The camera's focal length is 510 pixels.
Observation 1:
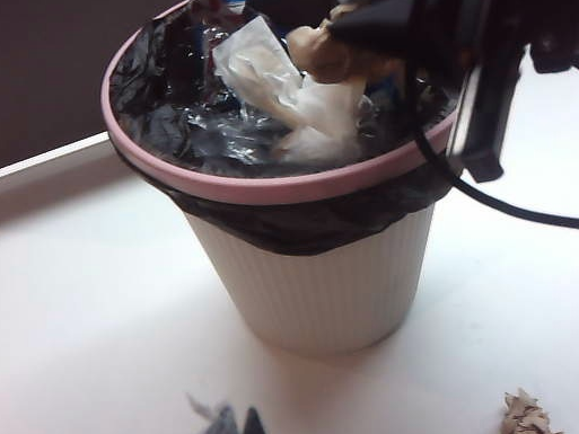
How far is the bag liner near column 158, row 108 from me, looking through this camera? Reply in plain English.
The z-distance from the camera to the bag liner near column 158, row 108 is 35.1 cm.
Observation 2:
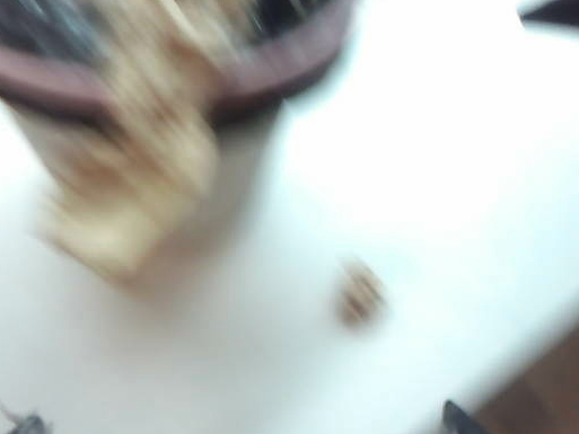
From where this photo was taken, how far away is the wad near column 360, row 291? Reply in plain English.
The range from the camera to the wad near column 360, row 291 is 46.7 cm.
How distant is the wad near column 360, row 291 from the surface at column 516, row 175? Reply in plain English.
The real-world distance between the surface at column 516, row 175 and the wad near column 360, row 291 is approximately 23.3 cm.
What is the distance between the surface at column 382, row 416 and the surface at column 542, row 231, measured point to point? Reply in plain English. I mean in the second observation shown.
distance from the surface at column 382, row 416 to the surface at column 542, row 231 is roughly 26.1 cm
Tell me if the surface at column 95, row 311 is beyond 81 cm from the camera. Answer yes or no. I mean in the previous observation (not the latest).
no
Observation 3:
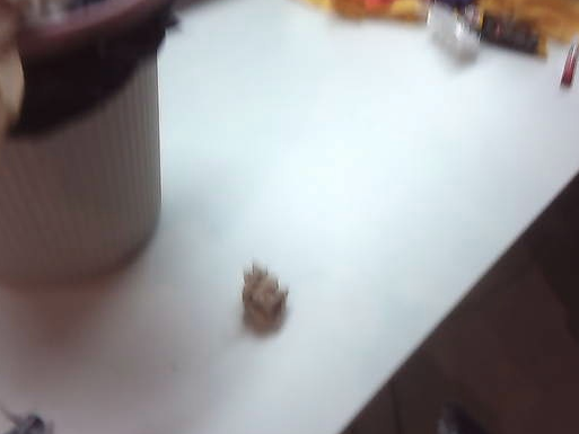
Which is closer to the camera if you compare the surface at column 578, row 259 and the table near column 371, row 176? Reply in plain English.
Weighing the surface at column 578, row 259 against the table near column 371, row 176 for camera distance, the nearer is the table near column 371, row 176.
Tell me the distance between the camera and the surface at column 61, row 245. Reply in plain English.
The distance from the camera to the surface at column 61, row 245 is 43.4 cm.
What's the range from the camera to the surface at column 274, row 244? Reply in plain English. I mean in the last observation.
Measured from the camera, the surface at column 274, row 244 is 53.7 cm away.
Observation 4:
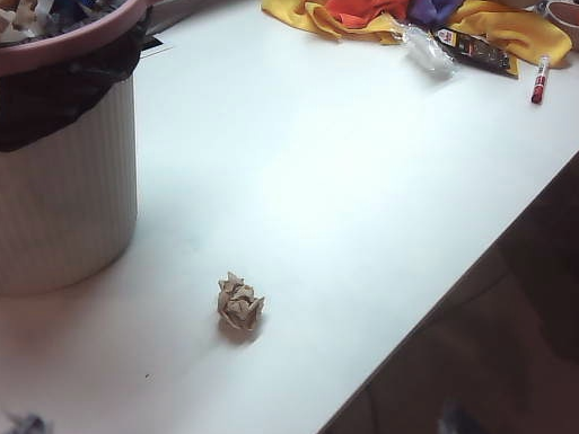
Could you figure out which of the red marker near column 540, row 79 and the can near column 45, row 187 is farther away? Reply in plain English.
Of the red marker near column 540, row 79 and the can near column 45, row 187, the more remote from the camera is the red marker.
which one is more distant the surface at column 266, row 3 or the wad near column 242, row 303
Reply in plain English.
Between the surface at column 266, row 3 and the wad near column 242, row 303, the one lying at greater depth is the surface at column 266, row 3.
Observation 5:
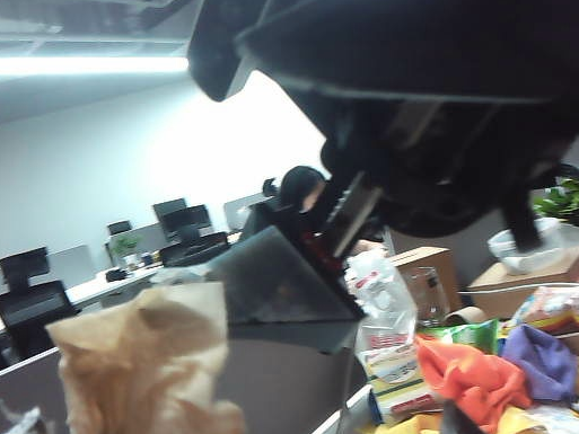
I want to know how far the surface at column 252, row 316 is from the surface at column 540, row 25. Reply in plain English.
The distance separating the surface at column 252, row 316 and the surface at column 540, row 25 is roughly 11.2 cm.
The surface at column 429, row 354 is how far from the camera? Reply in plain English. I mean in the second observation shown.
The surface at column 429, row 354 lies at roughly 45.0 cm from the camera.
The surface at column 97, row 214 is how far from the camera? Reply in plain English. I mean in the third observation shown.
From the look of it, the surface at column 97, row 214 is 42.7 cm from the camera.
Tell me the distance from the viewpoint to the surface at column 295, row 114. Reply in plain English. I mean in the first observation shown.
From the lens, the surface at column 295, row 114 is about 32.2 cm away.
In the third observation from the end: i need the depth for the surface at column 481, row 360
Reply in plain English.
Seen from the camera, the surface at column 481, row 360 lies at a depth of 131.5 cm.
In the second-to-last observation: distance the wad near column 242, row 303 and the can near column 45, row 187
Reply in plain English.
The vector from the wad near column 242, row 303 to the can near column 45, row 187 has a length of 19.1 cm.
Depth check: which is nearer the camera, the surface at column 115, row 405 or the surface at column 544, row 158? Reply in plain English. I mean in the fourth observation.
Looking at the surface at column 115, row 405 and the surface at column 544, row 158, what sits nearer the lens is the surface at column 115, row 405.
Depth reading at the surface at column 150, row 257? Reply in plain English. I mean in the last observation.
The estimated depth of the surface at column 150, row 257 from the camera is 383.6 cm.
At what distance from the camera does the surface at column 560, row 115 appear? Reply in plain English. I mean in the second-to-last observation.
The surface at column 560, row 115 has a depth from the camera of 80.9 cm.
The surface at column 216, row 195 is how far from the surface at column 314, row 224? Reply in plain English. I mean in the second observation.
Taking depth into account, the surface at column 314, row 224 and the surface at column 216, row 195 are 11.2 cm apart.
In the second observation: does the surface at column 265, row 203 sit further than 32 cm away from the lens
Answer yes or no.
yes
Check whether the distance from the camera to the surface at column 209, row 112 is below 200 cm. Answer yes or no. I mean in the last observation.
no
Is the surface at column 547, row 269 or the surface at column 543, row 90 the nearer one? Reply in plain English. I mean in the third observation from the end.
Between the surface at column 547, row 269 and the surface at column 543, row 90, the one closer to the camera is the surface at column 543, row 90.
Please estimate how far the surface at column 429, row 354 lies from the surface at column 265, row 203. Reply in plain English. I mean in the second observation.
The distance from the surface at column 429, row 354 to the surface at column 265, row 203 is 20.3 cm.
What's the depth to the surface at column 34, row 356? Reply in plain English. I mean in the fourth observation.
The depth of the surface at column 34, row 356 is 43.5 cm.
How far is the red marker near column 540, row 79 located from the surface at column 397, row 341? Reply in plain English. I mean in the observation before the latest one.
The red marker near column 540, row 79 and the surface at column 397, row 341 sit about 59.0 cm from each other.
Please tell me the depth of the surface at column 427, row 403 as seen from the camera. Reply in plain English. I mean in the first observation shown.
The range from the camera to the surface at column 427, row 403 is 43.8 cm.
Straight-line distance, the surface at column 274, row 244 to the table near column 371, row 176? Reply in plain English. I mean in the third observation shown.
The straight-line distance between the surface at column 274, row 244 and the table near column 371, row 176 is 16.2 cm.
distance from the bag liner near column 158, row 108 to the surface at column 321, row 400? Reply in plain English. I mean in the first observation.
The real-world distance between the bag liner near column 158, row 108 and the surface at column 321, row 400 is approximately 28.3 cm.
